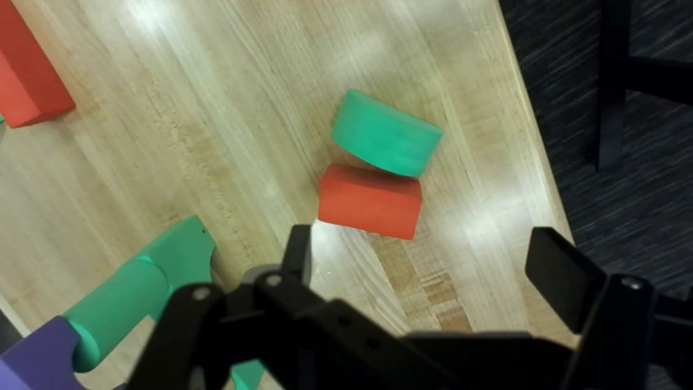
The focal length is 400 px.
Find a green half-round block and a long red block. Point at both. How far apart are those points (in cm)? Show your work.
Green half-round block: at (381, 134), depth ≈ 28.0 cm
Long red block: at (369, 199), depth ≈ 30.0 cm
Difference in the image plane ≈ 4.7 cm
Depth difference = 30.0 - 28.0 = 2.0 cm
Total distance = √(difference in the image plane² + depth difference²) = √(4.7² + 2.0²) = 5.1 cm
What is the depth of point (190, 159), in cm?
35.0
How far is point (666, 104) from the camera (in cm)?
120.9
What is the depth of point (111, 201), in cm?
38.1
